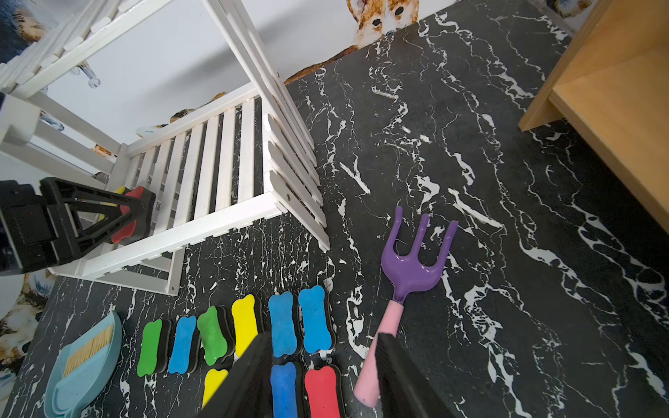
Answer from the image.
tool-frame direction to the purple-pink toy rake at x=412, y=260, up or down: Down.
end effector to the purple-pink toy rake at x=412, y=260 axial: 17.5 centimetres.
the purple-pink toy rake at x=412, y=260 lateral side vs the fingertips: Right.
